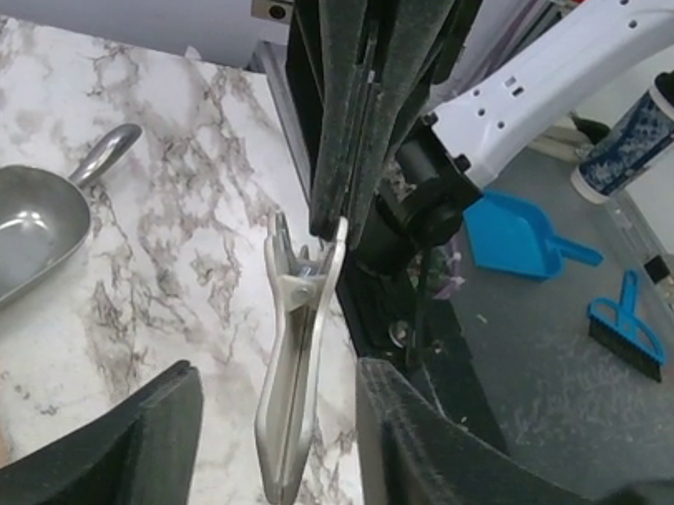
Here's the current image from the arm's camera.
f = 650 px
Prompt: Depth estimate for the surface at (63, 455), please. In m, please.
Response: 0.085 m.

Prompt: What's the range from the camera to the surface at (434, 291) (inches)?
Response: 25.4 in.

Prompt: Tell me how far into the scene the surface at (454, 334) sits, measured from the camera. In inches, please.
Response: 24.5 in.

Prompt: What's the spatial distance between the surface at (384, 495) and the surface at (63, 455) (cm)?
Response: 4.4 cm.

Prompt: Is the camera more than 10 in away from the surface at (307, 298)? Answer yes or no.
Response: No.

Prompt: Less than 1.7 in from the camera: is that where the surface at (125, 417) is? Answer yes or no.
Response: No.

